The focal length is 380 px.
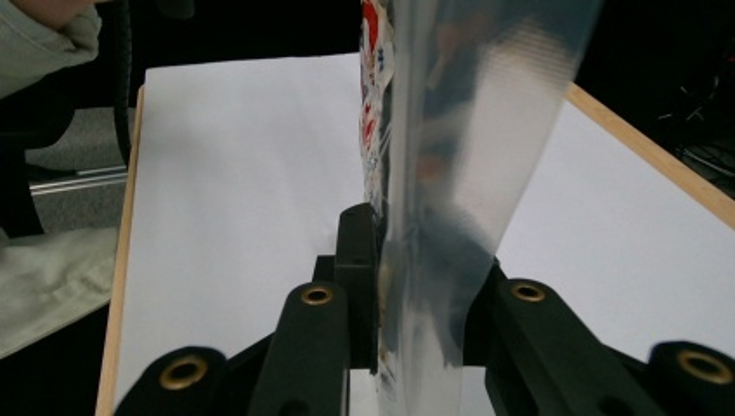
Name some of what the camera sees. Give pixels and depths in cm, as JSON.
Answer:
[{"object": "bag", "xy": [467, 130], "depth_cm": 5.6}]

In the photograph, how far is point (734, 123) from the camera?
150.4 centimetres

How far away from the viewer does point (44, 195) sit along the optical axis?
3.812ft

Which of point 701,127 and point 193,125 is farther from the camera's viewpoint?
point 701,127

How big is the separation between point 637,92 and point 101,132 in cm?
199.2

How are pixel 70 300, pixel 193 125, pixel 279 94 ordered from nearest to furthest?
pixel 70 300 < pixel 193 125 < pixel 279 94

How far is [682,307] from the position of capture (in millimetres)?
281

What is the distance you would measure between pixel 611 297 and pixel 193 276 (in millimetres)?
311

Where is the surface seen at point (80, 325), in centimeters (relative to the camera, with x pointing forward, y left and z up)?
(28.4, 21.8, -8.9)

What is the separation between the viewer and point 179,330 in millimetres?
245

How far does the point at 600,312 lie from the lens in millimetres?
273

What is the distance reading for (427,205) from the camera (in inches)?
2.41

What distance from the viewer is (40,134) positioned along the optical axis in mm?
368

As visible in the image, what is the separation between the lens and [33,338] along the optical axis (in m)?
0.264

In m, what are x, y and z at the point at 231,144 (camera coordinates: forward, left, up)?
(0.375, 0.135, 0.063)

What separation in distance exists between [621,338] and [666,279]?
79 millimetres

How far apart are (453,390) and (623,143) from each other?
18.32 inches

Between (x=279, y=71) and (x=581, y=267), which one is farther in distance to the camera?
(x=279, y=71)
